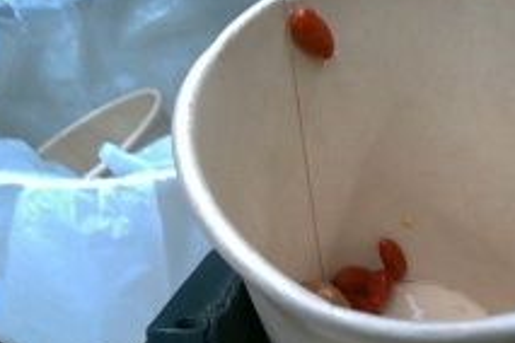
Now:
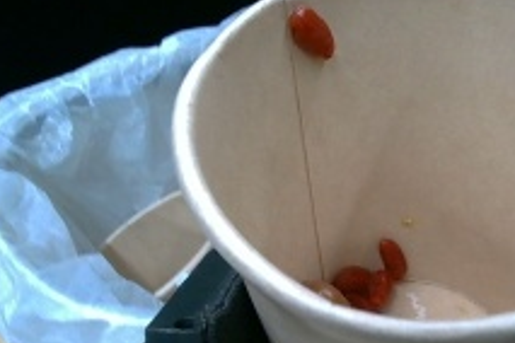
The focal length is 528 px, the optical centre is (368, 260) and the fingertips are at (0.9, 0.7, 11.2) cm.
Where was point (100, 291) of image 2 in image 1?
[15, 161]
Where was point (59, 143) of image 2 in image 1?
out of view
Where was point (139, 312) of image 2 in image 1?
[56, 177]
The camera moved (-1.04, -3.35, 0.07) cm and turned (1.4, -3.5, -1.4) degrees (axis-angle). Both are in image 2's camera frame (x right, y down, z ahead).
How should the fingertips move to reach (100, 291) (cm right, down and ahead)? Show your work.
In image 1: (15, 161)
Lens distortion: small
Without the rotation = (15, 161) rotated by (-1.4, 3.5, 1.4) degrees = (64, 170)
Parallax in y = 170 − 291 = -121 px
Pixels from centre = 170 − 260 = -90 px
Depth = (focal length × move down − pixels from centre × move ahead) ÷ parallax = (528 × (-3.35) − (-90) × 0.07) ÷ (-121) = (-1768.8 − (-6.3)) ÷ (-121) = -1762.5 ÷ (-121) = 14.6 cm
Right of the camera = (x − centre x) × depth ÷ focal length = (100 − 368) × 14.6 ÷ 528 = -7.4 cm
Down from the camera = (y − centre y) × depth ÷ focal length = (291 − 260) × 14.6 ÷ 528 = 0.9 cm
Offset = (right, down, depth) − fingertips = (-7.4, 0.9, 14.6) − (0.9, 0.7, 11.2) = (-8.3, 0.2, 3.4) cm
If I closed now, would that point be between the fingertips? no
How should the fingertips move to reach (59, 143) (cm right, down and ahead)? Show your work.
In image 1: out of view, so can't triangulate
Depth by eye ≈ 22.5 cm
Right of the camera = (x − centre x) × depth ÷ focal length = (59 − 368) × 22.5 ÷ 528 = -13.2 cm
Down from the camera = (y − centre y) × depth ÷ focal length = (143 − 260) × 22.5 ÷ 528 = -5.0 cm
Offset = (right, down, depth) − fingertips = (-13.2, -5.0, 22.5) − (0.9, 0.7, 11.2) = (-14.1, -5.7, 11.3) cm
If I closed now, would that point be between the fingertips? no
